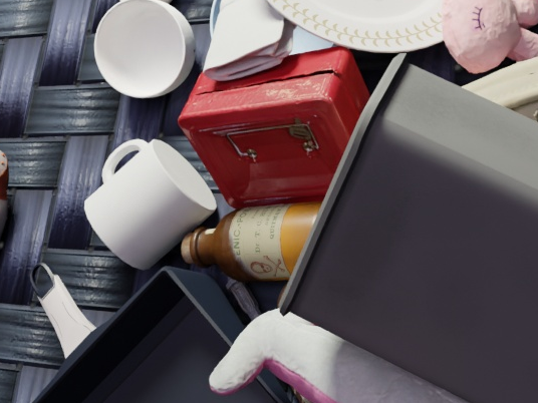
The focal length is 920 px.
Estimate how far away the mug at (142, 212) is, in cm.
90.0
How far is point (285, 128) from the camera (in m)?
0.775
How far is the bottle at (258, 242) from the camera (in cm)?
83.4
